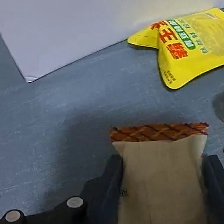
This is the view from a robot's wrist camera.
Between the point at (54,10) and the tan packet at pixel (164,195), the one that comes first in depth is the tan packet at pixel (164,195).
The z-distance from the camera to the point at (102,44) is 0.198 m.
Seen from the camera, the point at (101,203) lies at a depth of 0.084 m.
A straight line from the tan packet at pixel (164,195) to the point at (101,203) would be 0.037 m long.
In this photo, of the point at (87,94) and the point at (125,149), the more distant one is the point at (87,94).
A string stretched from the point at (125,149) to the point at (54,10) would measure 0.116 m.
